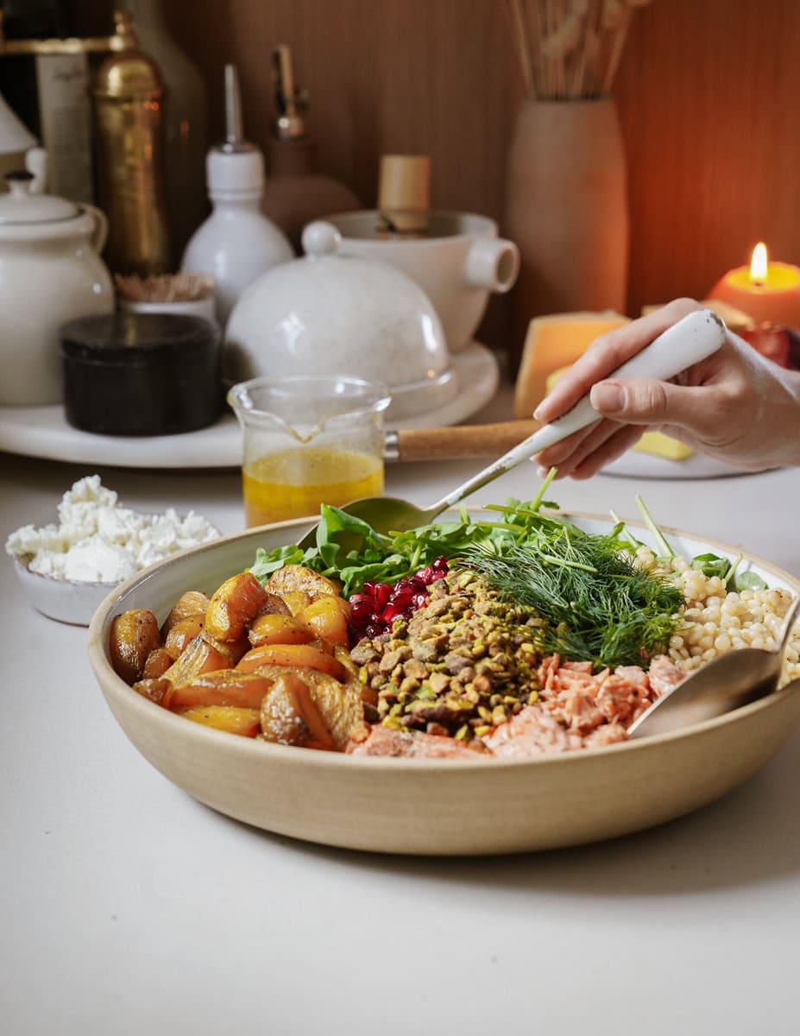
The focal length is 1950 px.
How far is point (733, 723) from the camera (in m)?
0.903
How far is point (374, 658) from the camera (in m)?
0.982
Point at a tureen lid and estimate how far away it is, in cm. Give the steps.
Position in the image: (341, 325)
Endpoints: (239, 299), (449, 356)
Span in pixels = sqrt((449 - 239)^2 + (356 - 299)^2) = 218 px
True span ≈ 14.8 cm
Depth = focal length * true span / span in pixels = 1950 * 14.8 / 218 = 132.4 cm
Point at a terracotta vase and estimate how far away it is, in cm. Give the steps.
Position in the image: (566, 211)
Endpoints: (514, 369), (572, 102)
Span in pixels = sqrt((572 - 514)^2 + (369 - 102)^2) = 273 px
True span ≈ 21.2 cm
Depth = focal length * true span / span in pixels = 1950 * 21.2 / 273 = 151.4 cm
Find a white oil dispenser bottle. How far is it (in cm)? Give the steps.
Position in the image: (236, 213)
Endpoints: (223, 325), (236, 68)
Span in pixels = sqrt((236 - 223)^2 + (325 - 68)^2) = 257 px
True span ≈ 18.8 cm
Depth = focal length * true span / span in pixels = 1950 * 18.8 / 257 = 142.6 cm
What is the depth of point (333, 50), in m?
1.570
